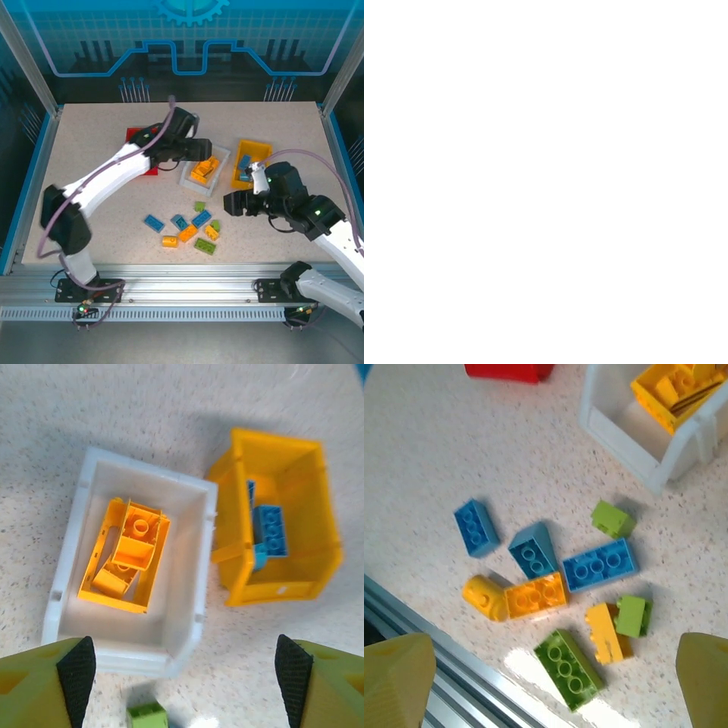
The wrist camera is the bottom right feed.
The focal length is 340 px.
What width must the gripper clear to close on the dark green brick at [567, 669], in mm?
Roughly 37 millimetres.

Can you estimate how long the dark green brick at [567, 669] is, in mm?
64 millimetres, roughly.

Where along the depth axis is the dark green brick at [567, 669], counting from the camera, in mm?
Somewhere near 301 millimetres.

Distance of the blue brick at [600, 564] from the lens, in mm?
Estimated at 316 millimetres.

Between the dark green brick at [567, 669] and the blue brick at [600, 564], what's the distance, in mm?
I'd say 98 millimetres.

